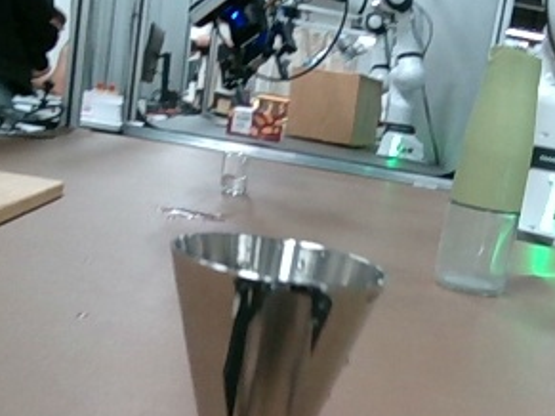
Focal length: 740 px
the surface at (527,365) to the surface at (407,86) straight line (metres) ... 2.758
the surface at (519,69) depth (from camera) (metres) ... 0.684
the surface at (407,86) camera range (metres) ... 3.158
